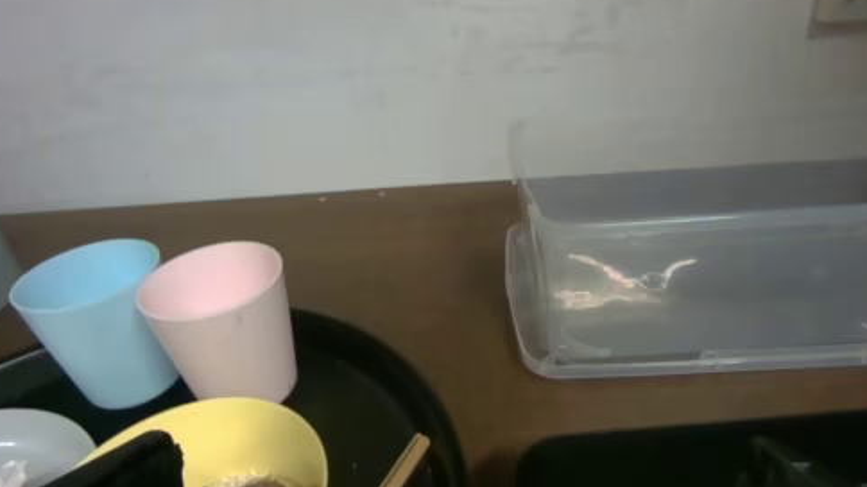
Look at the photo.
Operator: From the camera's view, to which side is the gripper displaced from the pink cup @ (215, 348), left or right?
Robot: Right.
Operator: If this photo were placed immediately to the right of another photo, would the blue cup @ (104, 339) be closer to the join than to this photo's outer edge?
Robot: Yes.
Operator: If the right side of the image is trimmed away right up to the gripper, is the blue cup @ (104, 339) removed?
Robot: No.
